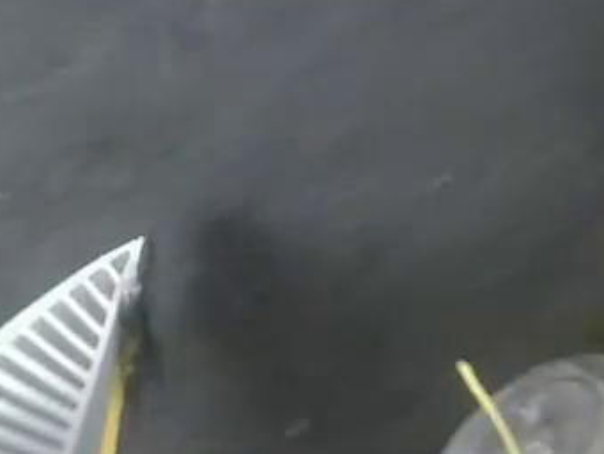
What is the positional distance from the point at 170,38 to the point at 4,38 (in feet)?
0.09

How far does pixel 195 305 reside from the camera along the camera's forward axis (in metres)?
0.14

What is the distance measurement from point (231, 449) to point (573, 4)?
0.09 metres

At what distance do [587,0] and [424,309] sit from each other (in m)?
0.06

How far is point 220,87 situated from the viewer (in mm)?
129

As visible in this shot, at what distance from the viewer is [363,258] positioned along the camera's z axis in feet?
0.44

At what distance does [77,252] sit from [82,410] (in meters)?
0.04

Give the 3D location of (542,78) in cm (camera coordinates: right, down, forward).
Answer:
(3.8, -2.3, 12.9)

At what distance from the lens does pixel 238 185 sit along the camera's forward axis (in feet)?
0.43

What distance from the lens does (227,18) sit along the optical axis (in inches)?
4.99

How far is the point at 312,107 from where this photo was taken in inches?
5.11

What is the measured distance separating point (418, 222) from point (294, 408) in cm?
3.8

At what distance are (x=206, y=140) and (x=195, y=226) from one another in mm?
14

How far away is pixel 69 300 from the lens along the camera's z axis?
0.11 meters

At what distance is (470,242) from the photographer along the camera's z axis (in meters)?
0.13

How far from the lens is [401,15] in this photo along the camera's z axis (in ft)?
0.41

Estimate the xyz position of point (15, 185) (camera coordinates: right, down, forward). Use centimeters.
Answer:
(-4.8, -0.7, 13.3)

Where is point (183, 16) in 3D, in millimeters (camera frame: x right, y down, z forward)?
(-19, -34, 127)
